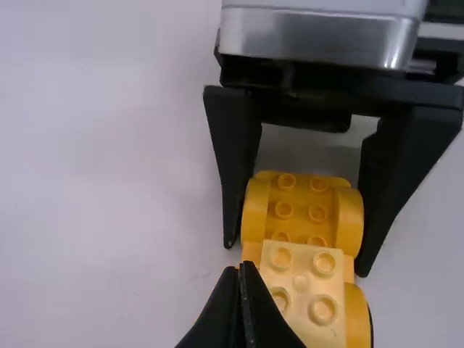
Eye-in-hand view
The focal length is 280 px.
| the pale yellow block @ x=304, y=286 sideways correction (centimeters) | 2.4 to the right |
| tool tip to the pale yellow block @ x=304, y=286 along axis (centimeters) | 0.6 |
